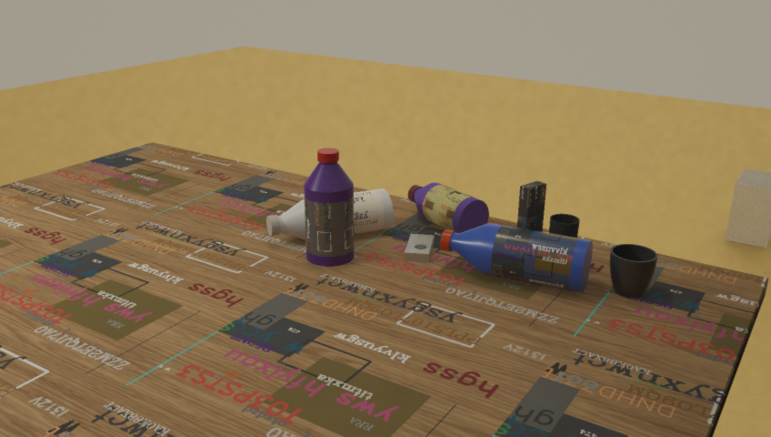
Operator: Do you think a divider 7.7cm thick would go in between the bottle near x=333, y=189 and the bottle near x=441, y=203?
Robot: yes
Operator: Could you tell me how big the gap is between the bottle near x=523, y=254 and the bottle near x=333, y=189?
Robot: 12.5cm
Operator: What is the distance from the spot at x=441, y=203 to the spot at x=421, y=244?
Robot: 9.5cm
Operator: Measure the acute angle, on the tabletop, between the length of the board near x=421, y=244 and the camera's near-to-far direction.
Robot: 9 degrees
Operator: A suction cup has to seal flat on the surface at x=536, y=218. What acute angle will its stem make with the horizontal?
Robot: 0 degrees
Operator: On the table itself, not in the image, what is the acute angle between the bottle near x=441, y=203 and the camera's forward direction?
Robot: 37 degrees
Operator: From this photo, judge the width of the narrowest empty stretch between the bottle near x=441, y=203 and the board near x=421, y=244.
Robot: 3.4cm
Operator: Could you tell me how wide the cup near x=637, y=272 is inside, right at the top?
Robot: 5.4cm
